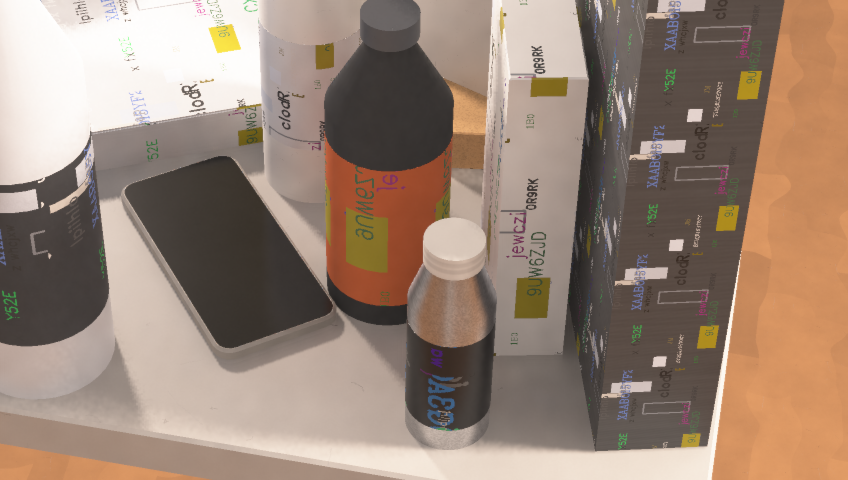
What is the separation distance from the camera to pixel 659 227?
0.969 metres

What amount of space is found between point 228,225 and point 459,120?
0.150 metres

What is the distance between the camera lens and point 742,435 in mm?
2324

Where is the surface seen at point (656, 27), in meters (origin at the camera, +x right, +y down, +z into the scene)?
(0.098, -0.090, 0.888)

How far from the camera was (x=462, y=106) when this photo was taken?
4.036 ft

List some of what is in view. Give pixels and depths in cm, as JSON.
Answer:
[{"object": "bottle", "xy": [384, 163], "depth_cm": 105.8}, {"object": "box", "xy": [532, 168], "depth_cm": 103.1}]

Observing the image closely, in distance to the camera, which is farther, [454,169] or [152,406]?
[454,169]

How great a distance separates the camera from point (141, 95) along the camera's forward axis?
4.034ft

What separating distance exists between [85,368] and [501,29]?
28.1 centimetres

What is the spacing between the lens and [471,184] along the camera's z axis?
48.13 inches

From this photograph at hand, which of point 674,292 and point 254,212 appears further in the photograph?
point 254,212

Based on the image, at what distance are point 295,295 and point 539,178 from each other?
17.6 cm

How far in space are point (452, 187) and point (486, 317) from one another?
0.698 ft

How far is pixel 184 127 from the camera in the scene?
122.1 cm

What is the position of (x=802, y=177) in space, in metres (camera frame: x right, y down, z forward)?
(0.475, -0.078, 2.638)

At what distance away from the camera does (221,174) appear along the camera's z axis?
121.2 cm

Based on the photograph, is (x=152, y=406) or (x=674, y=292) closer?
(x=674, y=292)

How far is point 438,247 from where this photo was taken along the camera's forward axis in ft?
3.274
